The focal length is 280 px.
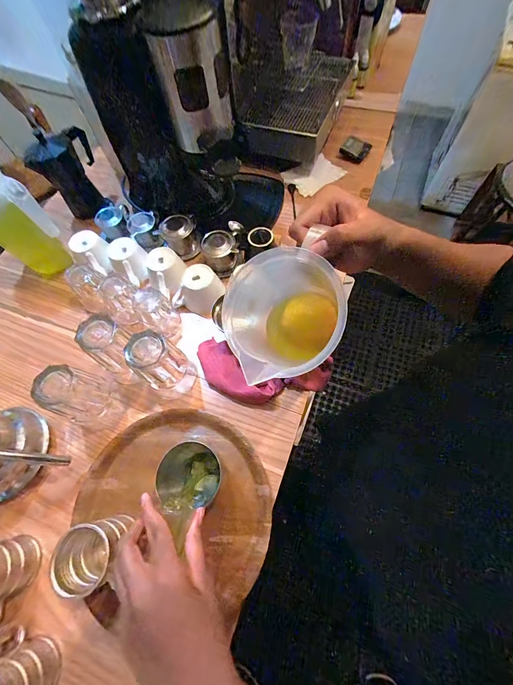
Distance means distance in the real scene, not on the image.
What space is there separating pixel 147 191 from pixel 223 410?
546 mm

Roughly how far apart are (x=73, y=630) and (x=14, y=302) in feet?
1.994

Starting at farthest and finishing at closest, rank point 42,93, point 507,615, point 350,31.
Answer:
point 350,31 → point 42,93 → point 507,615

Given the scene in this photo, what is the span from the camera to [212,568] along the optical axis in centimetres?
38.6

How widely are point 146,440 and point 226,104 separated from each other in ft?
1.989

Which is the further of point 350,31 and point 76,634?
point 350,31

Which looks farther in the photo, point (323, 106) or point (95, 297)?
point (323, 106)

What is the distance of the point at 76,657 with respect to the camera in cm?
37.4

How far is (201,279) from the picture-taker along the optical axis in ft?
1.808

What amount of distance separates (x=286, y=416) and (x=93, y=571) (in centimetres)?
34.8

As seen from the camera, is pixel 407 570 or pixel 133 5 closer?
pixel 407 570

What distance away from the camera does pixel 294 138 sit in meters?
0.640

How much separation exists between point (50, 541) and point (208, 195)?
0.718 metres

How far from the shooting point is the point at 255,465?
1.459ft

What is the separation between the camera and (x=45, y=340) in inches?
22.94

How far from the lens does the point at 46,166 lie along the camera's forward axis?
2.010ft

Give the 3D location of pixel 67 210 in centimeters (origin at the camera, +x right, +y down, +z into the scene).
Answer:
(-49.6, -34.4, 74.0)

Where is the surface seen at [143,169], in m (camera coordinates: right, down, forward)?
(-0.254, -0.387, 0.634)

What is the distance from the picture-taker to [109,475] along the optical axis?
45.3cm

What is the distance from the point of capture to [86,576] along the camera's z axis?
1.208 feet

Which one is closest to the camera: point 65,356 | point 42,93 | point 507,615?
point 507,615

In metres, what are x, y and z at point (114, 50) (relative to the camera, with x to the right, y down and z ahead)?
(-0.230, -0.471, 0.456)

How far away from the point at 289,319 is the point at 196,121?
0.414 meters
